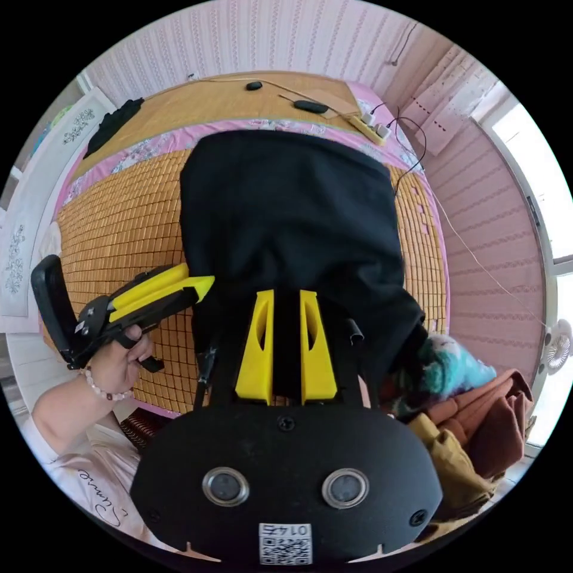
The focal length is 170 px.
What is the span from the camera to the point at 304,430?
0.138 feet
